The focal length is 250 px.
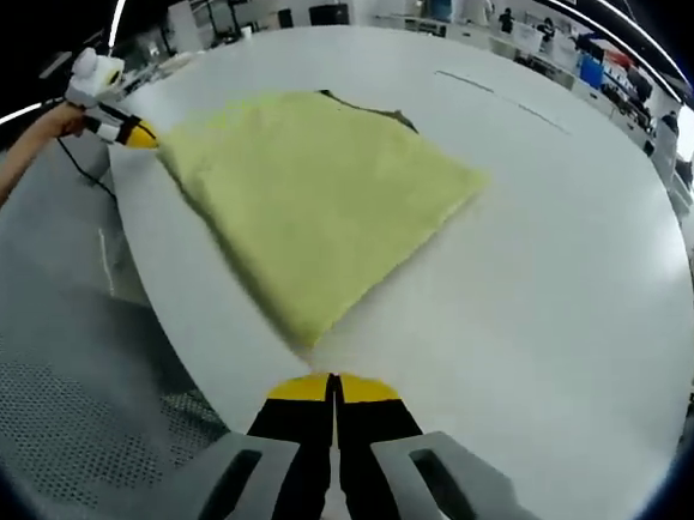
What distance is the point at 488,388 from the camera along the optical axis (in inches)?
4.48

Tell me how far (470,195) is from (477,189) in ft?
0.042

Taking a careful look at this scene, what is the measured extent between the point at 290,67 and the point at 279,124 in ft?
0.989

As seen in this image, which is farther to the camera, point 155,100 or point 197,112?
point 155,100

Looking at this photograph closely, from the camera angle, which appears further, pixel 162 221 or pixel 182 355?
pixel 162 221

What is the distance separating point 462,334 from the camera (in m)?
0.132

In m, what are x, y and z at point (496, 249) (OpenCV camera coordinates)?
(0.109, -0.008, 0.161)

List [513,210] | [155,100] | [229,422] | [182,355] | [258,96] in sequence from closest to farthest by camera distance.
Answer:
[229,422], [182,355], [513,210], [258,96], [155,100]

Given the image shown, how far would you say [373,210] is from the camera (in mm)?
181

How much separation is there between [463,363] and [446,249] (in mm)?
76

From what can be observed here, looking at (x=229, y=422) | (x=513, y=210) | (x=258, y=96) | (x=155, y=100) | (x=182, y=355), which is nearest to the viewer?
(x=229, y=422)

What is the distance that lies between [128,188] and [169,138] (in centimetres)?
11.1

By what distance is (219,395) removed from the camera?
118 mm

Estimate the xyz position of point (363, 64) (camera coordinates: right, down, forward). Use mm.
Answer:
(38, -394, 399)

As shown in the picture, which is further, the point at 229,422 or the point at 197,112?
the point at 197,112

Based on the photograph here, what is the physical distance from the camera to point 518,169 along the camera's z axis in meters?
0.210

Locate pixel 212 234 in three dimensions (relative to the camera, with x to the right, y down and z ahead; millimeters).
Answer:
(-106, -21, 181)

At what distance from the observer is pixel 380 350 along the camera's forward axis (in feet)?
0.432

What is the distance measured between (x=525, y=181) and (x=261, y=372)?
0.277m

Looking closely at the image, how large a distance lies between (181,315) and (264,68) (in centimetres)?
56.9

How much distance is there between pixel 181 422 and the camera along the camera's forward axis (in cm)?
11.0

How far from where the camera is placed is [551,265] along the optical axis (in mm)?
151

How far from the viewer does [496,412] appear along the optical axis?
105mm
